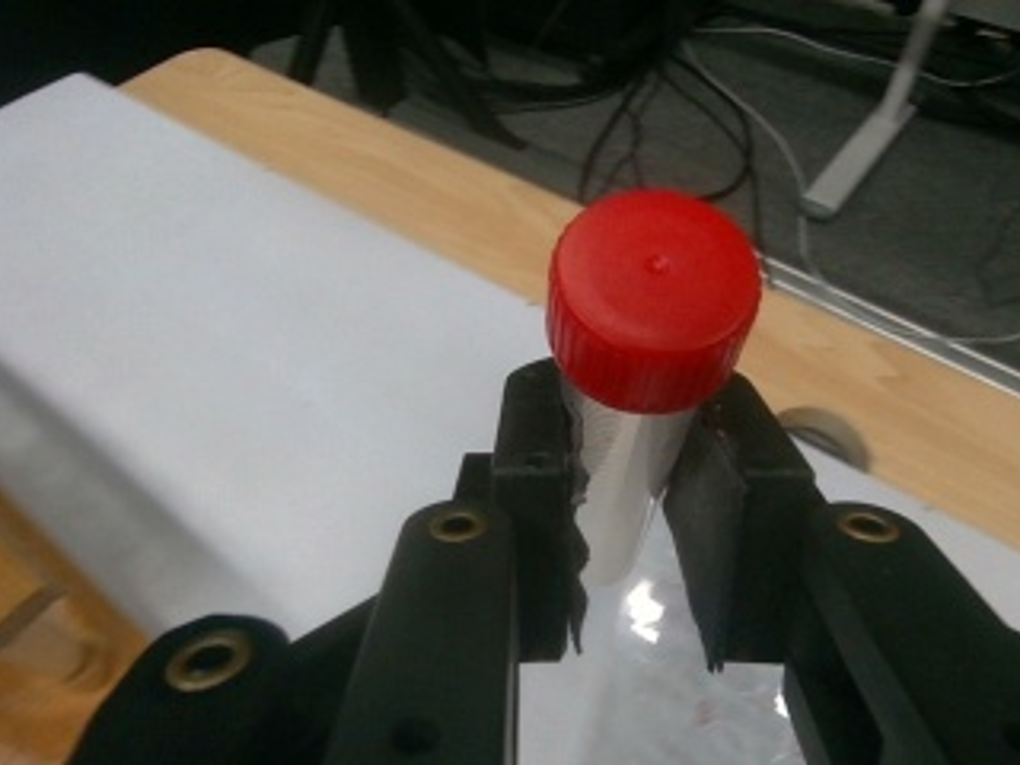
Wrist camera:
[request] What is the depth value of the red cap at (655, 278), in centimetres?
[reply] 5.5
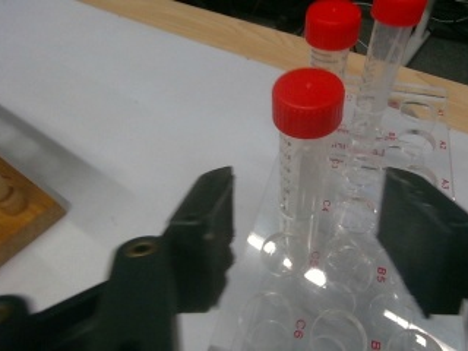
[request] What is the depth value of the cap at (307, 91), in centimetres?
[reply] 8.8
